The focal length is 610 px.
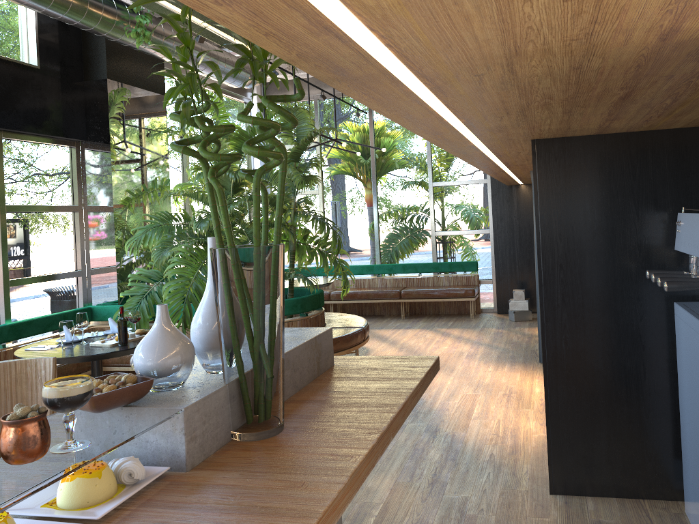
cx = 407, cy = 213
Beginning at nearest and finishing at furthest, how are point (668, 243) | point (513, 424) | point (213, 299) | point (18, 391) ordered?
point (213, 299), point (18, 391), point (668, 243), point (513, 424)

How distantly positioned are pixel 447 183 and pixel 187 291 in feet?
15.6

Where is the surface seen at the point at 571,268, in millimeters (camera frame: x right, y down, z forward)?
(922, 310, 3413)

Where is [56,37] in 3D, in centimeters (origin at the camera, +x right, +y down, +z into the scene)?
(-362, -181, 625)

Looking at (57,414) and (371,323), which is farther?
(371,323)

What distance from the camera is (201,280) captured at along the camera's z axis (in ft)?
20.2

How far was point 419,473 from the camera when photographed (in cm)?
382

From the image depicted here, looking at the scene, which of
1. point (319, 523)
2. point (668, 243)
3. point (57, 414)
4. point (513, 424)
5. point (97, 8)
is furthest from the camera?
point (97, 8)

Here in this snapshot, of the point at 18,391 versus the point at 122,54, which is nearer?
the point at 18,391

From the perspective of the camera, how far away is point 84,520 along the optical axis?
1.22 metres

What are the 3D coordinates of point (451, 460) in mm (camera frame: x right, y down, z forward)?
(294, 1629, 3990)

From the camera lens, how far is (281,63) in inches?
73.4

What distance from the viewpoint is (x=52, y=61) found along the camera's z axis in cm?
617

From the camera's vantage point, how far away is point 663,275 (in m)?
2.91

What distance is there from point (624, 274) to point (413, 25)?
2.51m

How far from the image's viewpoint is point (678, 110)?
264 centimetres

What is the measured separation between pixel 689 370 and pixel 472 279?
6.85m

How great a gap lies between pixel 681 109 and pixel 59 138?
6.06 meters

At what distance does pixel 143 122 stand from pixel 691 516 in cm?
658

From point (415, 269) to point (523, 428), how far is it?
5.52 metres

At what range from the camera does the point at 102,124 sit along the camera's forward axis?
21.4ft

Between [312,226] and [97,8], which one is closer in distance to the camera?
[97,8]

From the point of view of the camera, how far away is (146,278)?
6335 millimetres
